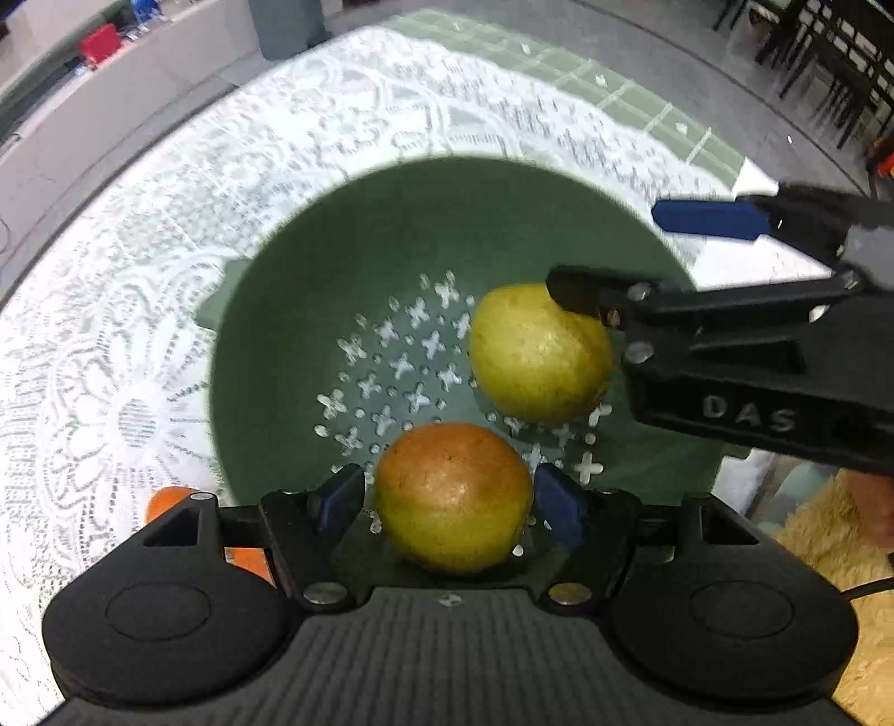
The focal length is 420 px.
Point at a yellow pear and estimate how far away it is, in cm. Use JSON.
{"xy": [537, 358], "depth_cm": 16.2}
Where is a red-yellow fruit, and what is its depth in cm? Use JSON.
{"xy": [453, 497], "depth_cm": 14.0}
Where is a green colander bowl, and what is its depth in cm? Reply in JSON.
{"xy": [291, 313], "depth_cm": 17.6}
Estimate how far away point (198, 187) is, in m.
0.277
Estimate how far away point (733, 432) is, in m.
0.069
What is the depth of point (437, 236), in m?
0.209
